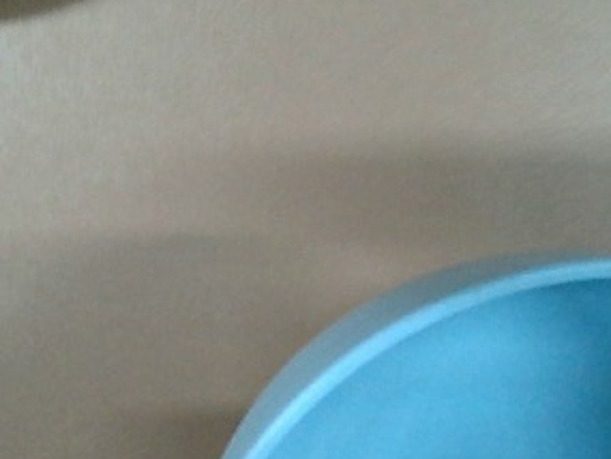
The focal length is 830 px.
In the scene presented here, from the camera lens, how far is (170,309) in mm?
258

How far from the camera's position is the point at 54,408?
0.259m

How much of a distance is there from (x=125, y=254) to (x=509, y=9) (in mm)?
136

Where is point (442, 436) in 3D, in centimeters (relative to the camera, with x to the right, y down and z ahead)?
(2.9, 4.5, 17.9)

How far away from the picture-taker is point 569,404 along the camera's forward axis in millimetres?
177

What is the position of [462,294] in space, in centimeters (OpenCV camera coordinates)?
(2.2, 1.0, 12.2)

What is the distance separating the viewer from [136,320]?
0.258 m

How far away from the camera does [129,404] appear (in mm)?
261

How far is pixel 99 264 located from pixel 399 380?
0.119 meters

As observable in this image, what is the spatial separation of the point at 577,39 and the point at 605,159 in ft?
0.121

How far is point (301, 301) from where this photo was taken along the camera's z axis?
26.1cm

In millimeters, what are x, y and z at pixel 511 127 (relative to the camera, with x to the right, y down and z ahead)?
(61, -30, 259)

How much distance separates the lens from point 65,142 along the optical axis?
0.820 feet

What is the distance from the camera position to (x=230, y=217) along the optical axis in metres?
0.256

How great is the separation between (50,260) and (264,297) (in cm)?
6.8

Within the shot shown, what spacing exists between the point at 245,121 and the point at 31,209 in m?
0.071

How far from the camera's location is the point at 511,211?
262 mm

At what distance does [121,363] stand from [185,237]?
0.150 feet
